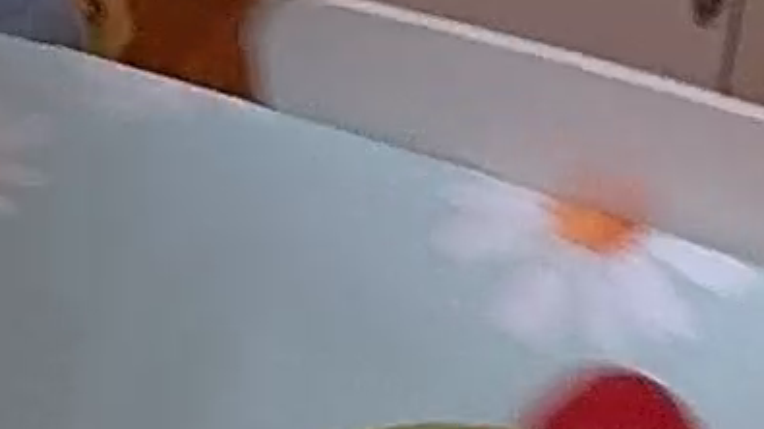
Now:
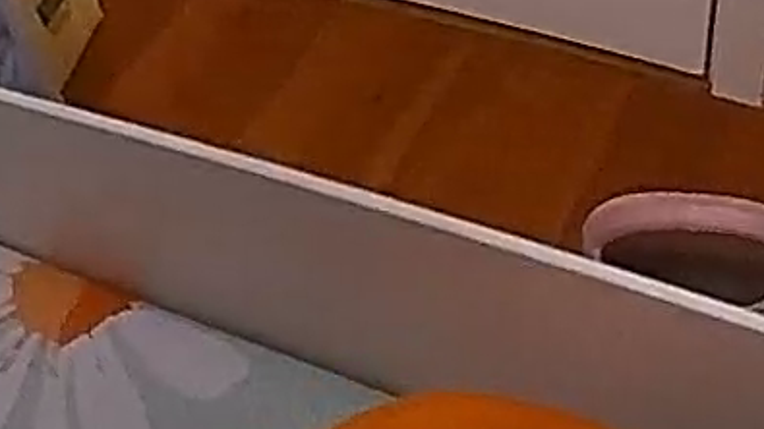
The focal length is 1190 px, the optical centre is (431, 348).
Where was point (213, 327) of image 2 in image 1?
[708, 245]
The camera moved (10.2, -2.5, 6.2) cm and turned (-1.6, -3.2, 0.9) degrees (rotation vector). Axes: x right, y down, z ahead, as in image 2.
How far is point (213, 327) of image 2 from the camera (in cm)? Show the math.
Match in image 1: (708, 245)
Lens distortion: small
With the camera's turn undone = (708, 245) rotated by (1.6, 3.2, -0.9) degrees = (778, 205)
Disparity in x = 778 - 213 = 565 px
Pixels from centre = 778 - 431 = 347 px
Depth = (focal length * move right - pixels from centre * move ahead) / disparity = (1190 * 10.2 - 347 * 6.2) / 565 = (12138 - 2151.4) / 565 = 9986.6 / 565 = 17.7 cm
